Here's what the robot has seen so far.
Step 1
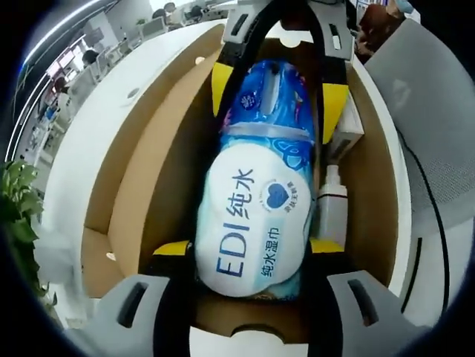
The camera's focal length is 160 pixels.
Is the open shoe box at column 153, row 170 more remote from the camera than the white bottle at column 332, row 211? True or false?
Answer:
false
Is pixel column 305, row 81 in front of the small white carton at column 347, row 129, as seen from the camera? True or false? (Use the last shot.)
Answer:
false
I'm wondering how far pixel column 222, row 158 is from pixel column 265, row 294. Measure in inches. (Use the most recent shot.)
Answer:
approx. 4.1 inches
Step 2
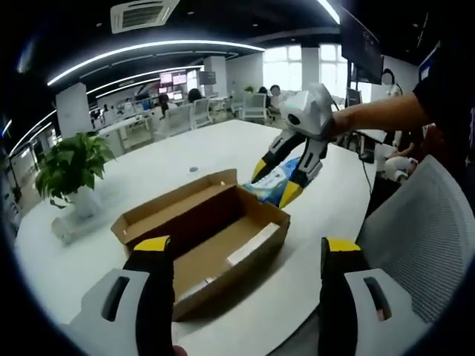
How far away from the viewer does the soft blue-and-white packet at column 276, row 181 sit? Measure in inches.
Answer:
approx. 16.0 inches
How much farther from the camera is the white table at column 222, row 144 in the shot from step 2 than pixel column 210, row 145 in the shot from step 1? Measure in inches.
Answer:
27.0 inches
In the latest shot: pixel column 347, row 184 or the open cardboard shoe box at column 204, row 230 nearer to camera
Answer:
the open cardboard shoe box at column 204, row 230
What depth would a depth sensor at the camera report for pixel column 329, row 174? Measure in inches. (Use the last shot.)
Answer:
approx. 21.6 inches
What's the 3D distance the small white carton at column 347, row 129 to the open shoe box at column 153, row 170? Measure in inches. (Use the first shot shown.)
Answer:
approx. 6.3 inches
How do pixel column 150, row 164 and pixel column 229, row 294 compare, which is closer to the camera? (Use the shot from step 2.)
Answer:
pixel column 229, row 294
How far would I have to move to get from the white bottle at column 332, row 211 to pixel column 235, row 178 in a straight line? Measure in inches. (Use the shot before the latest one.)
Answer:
approx. 3.6 inches
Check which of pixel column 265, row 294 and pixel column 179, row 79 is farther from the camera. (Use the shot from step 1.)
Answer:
pixel column 179, row 79
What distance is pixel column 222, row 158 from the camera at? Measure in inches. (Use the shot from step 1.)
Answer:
approx. 4.5 inches
